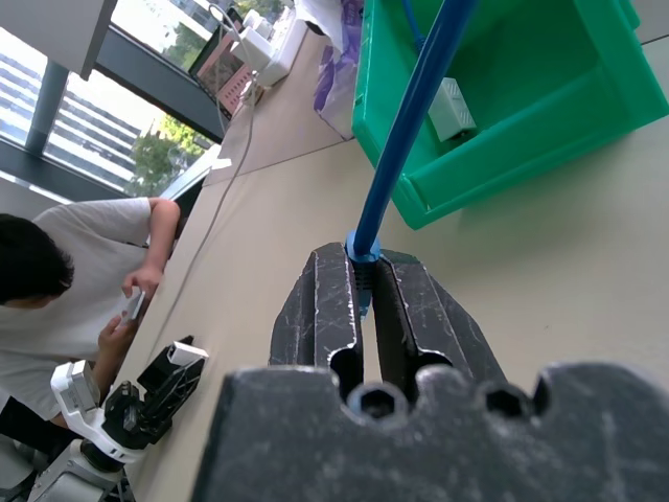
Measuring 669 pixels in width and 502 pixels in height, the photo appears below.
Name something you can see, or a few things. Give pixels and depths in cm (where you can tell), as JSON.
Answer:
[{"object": "blue cable", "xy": [413, 115]}, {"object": "person", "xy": [62, 283], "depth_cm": 83.9}, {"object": "white block", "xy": [453, 108], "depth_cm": 23.0}]

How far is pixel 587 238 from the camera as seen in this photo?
17.4 cm

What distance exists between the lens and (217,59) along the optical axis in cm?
76.6

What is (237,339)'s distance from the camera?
38.2cm

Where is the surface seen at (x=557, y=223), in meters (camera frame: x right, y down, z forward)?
(0.105, -0.013, 0.188)

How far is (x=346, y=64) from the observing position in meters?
0.319

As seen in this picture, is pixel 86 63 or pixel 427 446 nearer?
pixel 427 446

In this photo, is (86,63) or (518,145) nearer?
(518,145)

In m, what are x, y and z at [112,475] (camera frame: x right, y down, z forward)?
(-0.226, 0.234, 0.427)

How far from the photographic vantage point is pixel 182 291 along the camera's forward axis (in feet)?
1.943

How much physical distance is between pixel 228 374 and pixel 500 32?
297 mm

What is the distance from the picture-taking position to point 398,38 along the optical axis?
0.284 metres

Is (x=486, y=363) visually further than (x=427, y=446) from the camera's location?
Yes

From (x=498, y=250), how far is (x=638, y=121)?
0.079 metres

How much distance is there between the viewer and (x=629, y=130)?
15.9cm

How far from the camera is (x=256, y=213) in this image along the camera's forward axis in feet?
1.596

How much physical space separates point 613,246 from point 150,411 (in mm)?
401

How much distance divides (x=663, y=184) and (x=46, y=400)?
1.128 metres
